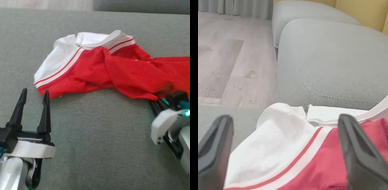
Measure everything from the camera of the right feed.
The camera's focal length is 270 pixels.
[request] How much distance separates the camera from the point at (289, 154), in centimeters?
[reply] Roughly 26.4 centimeters.
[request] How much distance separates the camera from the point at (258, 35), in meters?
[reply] Roughly 2.536 meters.
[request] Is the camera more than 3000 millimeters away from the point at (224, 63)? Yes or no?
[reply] no
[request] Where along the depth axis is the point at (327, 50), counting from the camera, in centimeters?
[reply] Roughly 85.3 centimeters from the viewpoint.
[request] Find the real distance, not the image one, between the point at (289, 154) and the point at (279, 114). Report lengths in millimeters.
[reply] Estimated: 45 millimeters.
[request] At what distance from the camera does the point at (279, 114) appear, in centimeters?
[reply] About 28.5 centimeters.
